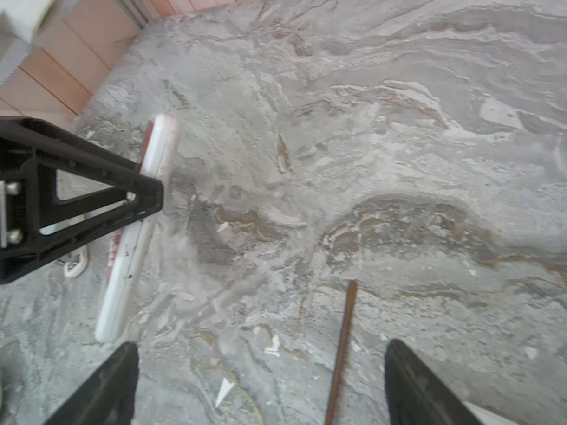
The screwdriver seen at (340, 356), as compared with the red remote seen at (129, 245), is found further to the right in the image.
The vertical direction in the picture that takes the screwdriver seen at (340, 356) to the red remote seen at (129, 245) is up.
